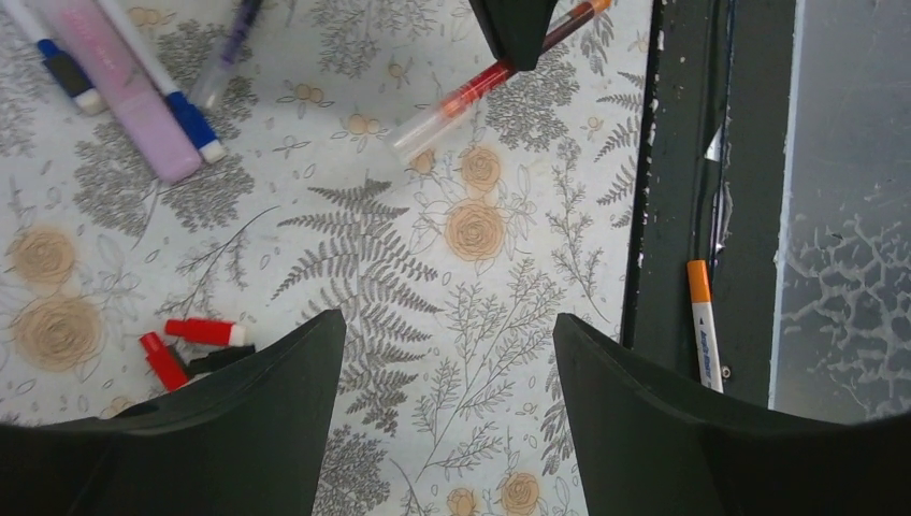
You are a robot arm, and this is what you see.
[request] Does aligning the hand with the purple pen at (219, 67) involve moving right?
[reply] No
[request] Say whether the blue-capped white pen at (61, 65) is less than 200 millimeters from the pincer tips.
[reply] No
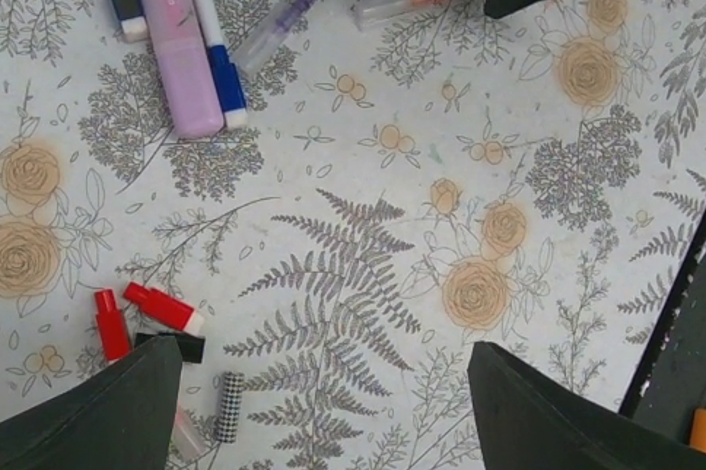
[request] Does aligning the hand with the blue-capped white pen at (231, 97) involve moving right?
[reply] No
